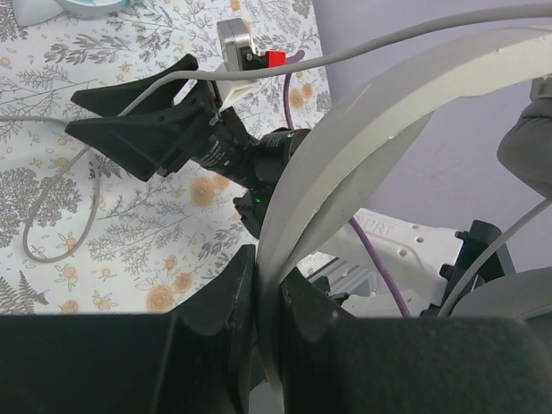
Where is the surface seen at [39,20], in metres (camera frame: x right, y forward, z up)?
(-0.267, 0.387, 0.211)

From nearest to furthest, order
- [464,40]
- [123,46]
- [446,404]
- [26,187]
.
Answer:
1. [446,404]
2. [464,40]
3. [26,187]
4. [123,46]

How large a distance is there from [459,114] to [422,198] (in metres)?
0.179

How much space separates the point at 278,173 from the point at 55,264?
0.942ft

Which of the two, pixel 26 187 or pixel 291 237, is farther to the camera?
pixel 26 187

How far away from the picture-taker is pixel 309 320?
0.237 ft

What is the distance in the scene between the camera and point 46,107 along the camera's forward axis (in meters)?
0.397

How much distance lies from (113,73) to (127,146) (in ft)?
0.642

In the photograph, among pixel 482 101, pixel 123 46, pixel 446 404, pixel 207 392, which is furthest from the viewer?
pixel 482 101

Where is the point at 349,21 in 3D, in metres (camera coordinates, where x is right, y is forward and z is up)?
(0.150, 0.723, 0.380)

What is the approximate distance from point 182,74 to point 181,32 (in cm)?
23.4

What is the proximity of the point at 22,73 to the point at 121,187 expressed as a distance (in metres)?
0.164

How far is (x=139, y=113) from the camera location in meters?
0.349

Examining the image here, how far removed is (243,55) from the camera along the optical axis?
0.301 metres

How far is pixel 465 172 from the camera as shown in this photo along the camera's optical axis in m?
0.668

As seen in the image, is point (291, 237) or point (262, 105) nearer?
point (291, 237)

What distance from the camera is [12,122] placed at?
0.375m

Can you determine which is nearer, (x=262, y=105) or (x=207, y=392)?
(x=207, y=392)

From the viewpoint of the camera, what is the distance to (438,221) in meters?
0.731

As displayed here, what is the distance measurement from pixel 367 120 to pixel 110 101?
0.316 m

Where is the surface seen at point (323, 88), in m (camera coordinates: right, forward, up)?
(0.100, 0.746, 0.249)

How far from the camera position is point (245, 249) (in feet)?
0.445

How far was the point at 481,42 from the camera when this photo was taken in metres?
0.092
